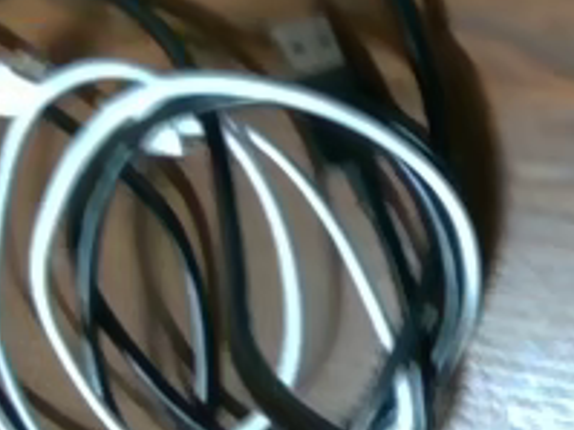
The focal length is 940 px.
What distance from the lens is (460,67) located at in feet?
0.615

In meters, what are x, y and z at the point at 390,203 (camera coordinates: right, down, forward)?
(0.023, -0.002, 0.200)

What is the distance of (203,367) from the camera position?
0.233 metres

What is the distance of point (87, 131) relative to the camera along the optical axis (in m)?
0.229

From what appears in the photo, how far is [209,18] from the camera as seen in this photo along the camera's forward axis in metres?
0.220

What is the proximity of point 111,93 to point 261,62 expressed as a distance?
0.045m

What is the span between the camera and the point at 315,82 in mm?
200

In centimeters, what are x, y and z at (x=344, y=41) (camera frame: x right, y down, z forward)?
(1.3, -3.7, 20.1)

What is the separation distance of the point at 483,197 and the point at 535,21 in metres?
0.037

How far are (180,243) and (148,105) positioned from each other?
3.5 cm

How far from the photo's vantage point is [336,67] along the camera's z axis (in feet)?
0.657

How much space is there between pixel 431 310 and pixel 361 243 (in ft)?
0.074

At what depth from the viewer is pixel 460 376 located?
200mm

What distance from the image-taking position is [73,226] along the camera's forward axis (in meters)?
0.249

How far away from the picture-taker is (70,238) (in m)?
0.252

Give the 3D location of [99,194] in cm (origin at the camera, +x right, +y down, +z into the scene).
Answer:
(-4.5, -0.5, 23.7)

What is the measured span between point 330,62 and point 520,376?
0.078 m

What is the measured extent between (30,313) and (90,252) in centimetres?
4.2
